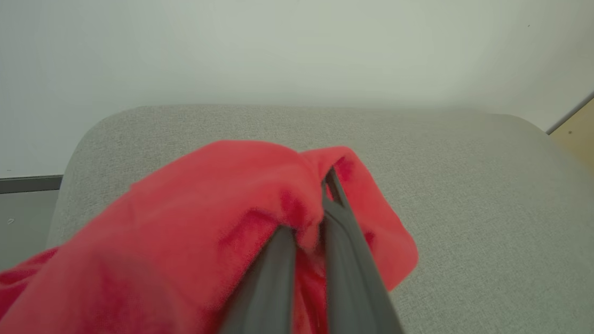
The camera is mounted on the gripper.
I wonder if the point at (64, 128) is further away from the camera than the point at (399, 162). (yes/no)
Yes.
Depth to the point at (442, 230), please. In centimetres, please. Don't use digits.
Thirty-one centimetres.
how far away is the point at (571, 317) from the camera in this shot
In centimetres, please. Don't use digits.
Twenty-nine centimetres.
Depth estimate for the point at (49, 127), please. In centimetres, please. Don't use digits.
Forty-seven centimetres.
Please estimate how far the point at (571, 317) lies from the point at (64, 128). In centimetres, please. Don't use digits.
Eighty-one centimetres.
Where along the depth axis is the point at (478, 164), counting from the camera? In centimetres, please. Don't use digits.
Forty-two centimetres.
